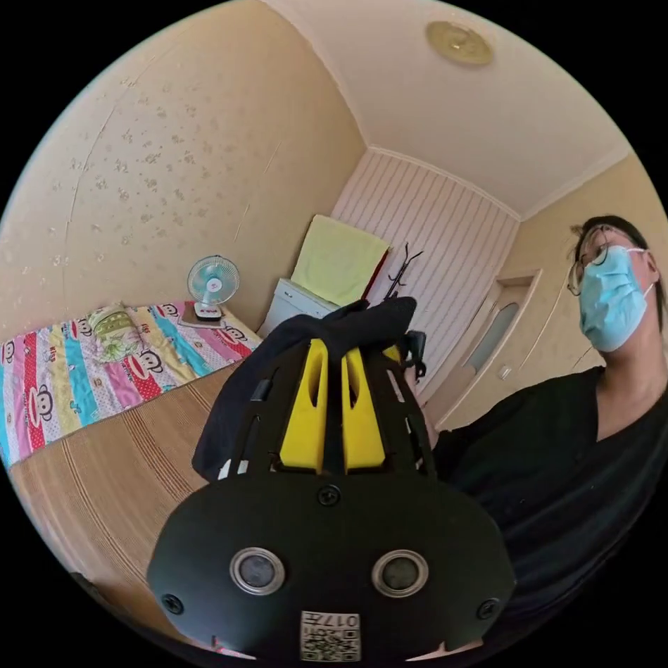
Operator: Identify the one closer to the camera: the surface at (439,205) or the small fan.
Robot: the small fan
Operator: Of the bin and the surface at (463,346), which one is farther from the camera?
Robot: This photo doesn't show any bin.
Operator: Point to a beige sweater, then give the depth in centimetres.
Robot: This image doesn't seem to have a beige sweater in it.
Operator: is the camera less than 100 cm away from the surface at (371,265)
Return a boolean.
Robot: false
